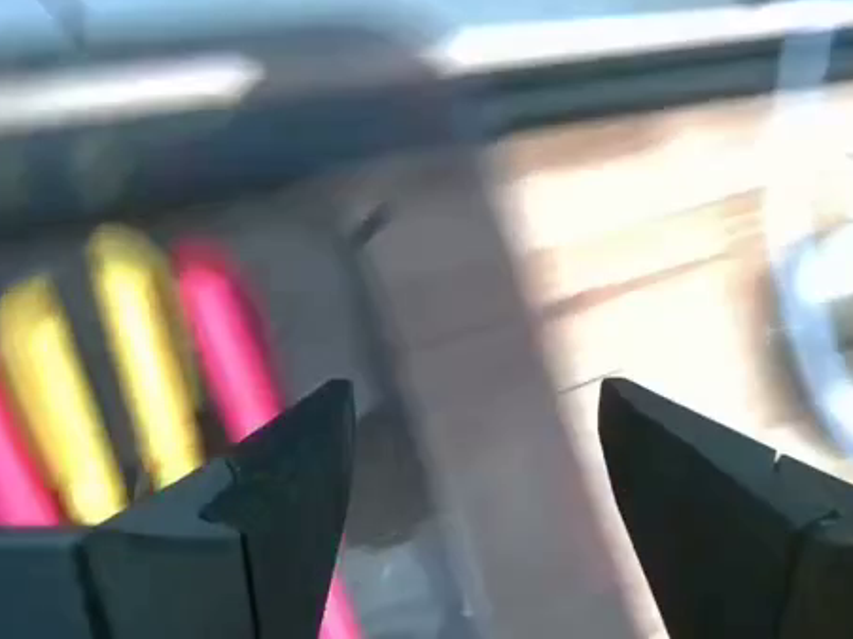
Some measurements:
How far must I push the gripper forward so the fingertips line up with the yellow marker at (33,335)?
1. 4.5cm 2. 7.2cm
1
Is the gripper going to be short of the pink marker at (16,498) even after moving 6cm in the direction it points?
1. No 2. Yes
1
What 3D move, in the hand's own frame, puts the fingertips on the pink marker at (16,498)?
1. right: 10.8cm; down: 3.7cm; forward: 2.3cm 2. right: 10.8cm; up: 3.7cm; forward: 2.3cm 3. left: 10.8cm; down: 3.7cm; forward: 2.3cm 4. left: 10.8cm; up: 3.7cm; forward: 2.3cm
3
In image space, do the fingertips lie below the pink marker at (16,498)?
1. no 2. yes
1
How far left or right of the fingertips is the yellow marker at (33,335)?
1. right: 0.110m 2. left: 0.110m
2
